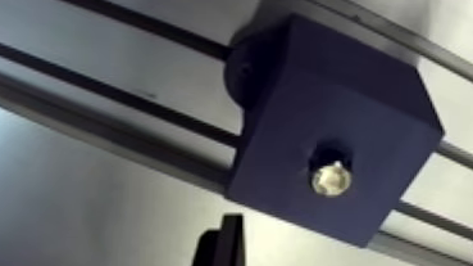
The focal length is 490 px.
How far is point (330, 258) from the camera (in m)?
0.329
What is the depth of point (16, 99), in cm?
28.0
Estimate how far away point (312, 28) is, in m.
0.234
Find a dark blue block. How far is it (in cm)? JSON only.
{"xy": [333, 99], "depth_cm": 19.6}
